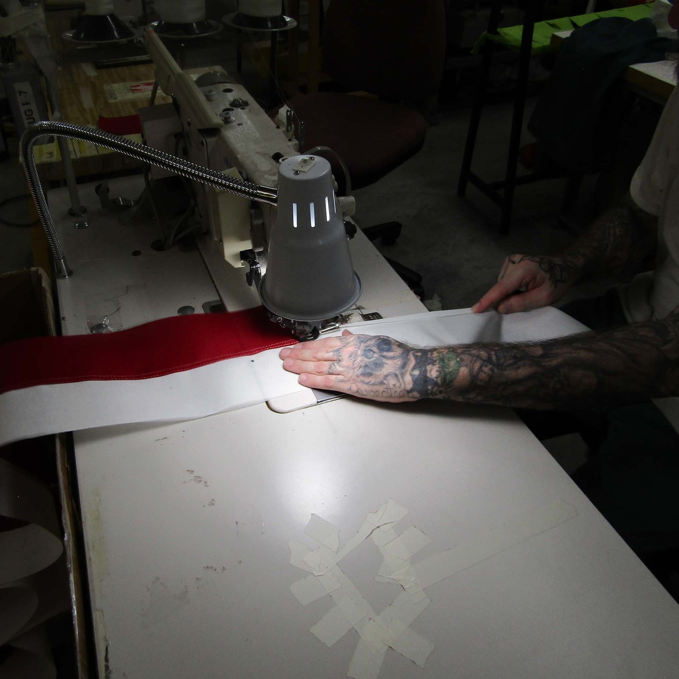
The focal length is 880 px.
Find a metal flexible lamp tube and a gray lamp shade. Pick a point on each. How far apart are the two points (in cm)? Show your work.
Metal flexible lamp tube: at (127, 150), depth ≈ 97.4 cm
Gray lamp shade: at (308, 246), depth ≈ 96.7 cm
Gap across the image ≈ 22.9 cm
Depth gap = 97.4 - 96.7 = 0.7 cm
Distance = sqrt(gap across the image^2 + depth gap^2) = sqrt(22.9^2 + 0.7^2) = 22.9 cm
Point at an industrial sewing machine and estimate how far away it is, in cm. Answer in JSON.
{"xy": [239, 198], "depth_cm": 110.7}
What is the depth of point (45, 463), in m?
1.19
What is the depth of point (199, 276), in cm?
129.9
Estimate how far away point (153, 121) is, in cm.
125.1
